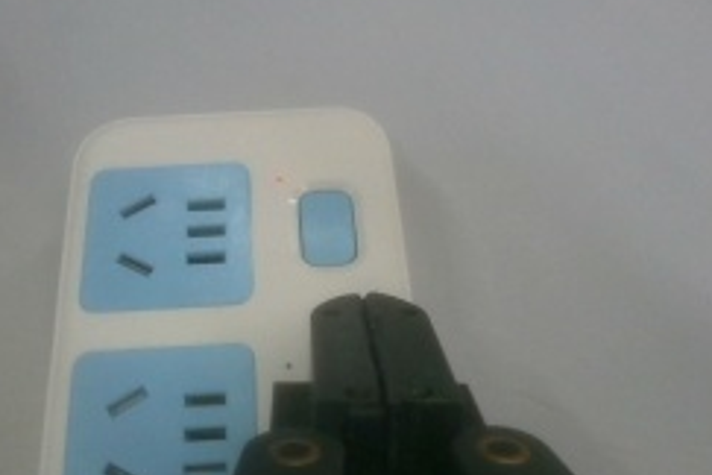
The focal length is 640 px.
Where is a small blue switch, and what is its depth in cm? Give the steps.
Position in the image: (326, 209)
Endpoints: (300, 228), (356, 228)
Span in the image = 356 - 300 = 56 px
Real span ≈ 1.2 cm
Depth = focal length * real span / span in the image = 640 * 1.2 / 56 = 13.7 cm
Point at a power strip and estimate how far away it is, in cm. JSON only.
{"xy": [235, 224], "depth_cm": 13.2}
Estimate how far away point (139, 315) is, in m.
0.12
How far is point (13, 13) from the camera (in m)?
0.20
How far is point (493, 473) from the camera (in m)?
0.07
